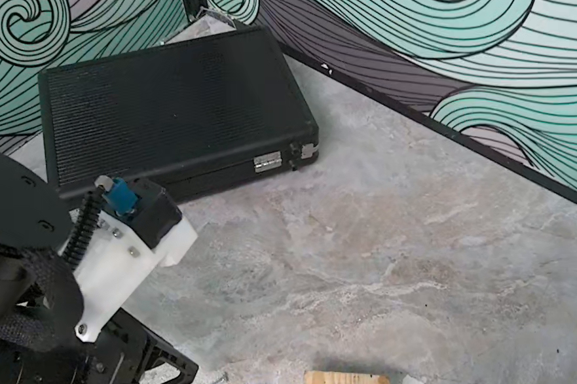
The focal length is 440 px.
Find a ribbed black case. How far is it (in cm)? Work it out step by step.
Pixel: (190, 113)
Opposite edges: (45, 148), (301, 96)
Size in pixels = sqrt((301 - 45)**2 + (148 - 96)**2) = 261 px
Real size ~ 29.6 cm
Depth = focal length * real size / size in pixels = 440 * 29.6 / 261 = 49.9 cm
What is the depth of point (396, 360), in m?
0.457
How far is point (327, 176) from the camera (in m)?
0.574
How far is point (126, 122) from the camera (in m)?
0.512
